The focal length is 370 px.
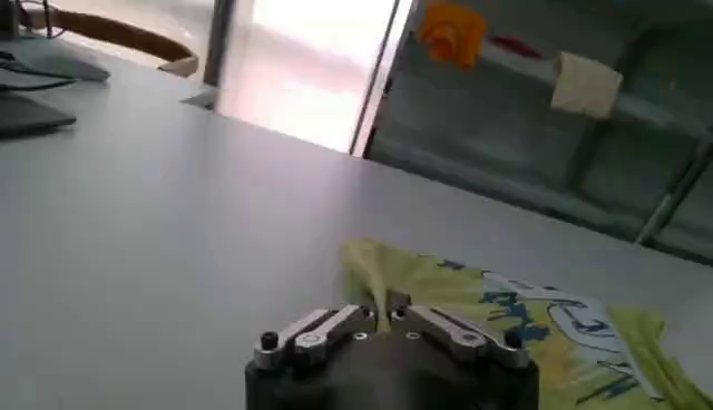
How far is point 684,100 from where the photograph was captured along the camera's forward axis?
143.3cm

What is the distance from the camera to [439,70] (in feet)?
4.660

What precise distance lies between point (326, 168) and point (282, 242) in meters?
0.229

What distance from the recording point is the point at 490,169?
1.280 meters

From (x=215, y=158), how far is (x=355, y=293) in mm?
248

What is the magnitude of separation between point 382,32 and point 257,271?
1518mm

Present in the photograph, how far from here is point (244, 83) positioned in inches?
65.51

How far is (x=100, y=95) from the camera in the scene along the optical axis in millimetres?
494

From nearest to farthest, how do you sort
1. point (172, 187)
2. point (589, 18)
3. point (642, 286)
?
point (172, 187)
point (642, 286)
point (589, 18)

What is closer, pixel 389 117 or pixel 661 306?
pixel 661 306

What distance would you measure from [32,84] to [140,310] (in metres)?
0.426

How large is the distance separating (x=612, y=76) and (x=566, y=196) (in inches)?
16.51

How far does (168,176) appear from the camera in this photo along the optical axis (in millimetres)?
339

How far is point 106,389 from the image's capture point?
0.494 ft

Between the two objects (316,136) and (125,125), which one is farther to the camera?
(316,136)

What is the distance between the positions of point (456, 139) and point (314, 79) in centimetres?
67.8

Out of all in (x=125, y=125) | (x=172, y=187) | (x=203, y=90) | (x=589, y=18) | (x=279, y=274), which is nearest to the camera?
(x=279, y=274)

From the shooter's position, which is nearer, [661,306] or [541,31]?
[661,306]

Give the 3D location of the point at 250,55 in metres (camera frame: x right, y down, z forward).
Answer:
(-0.476, -0.684, 1.620)

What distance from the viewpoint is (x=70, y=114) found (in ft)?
1.213

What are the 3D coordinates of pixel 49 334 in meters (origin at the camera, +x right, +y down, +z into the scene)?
(-0.139, 0.056, 0.164)

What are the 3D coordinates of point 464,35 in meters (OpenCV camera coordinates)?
(0.299, -0.491, 1.029)

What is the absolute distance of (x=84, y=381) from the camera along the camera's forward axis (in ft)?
0.494
